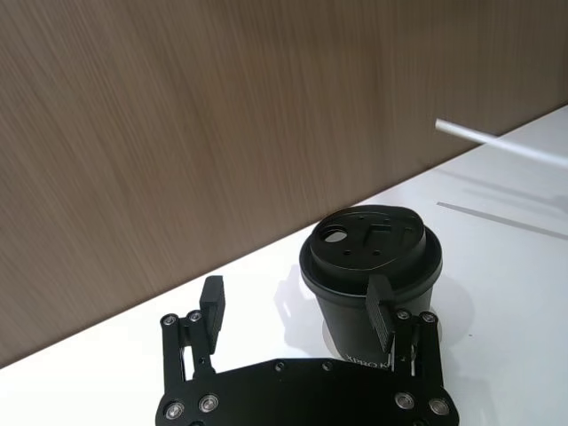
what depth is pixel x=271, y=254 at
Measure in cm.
40.5
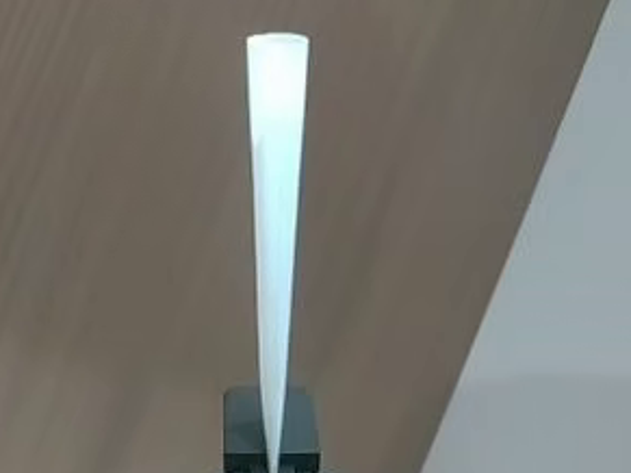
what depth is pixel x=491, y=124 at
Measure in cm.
64.9
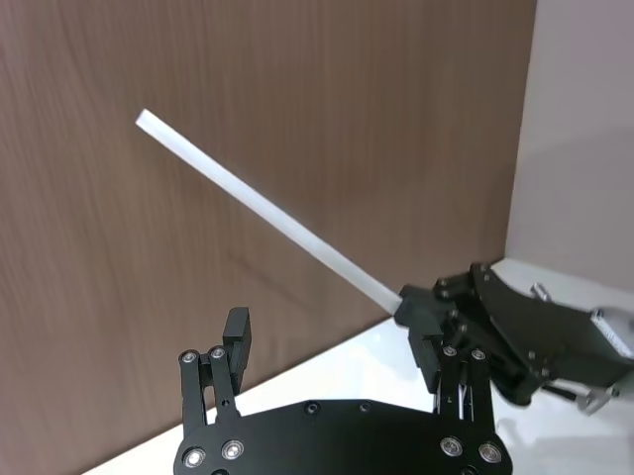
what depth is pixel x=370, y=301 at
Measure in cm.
51.7
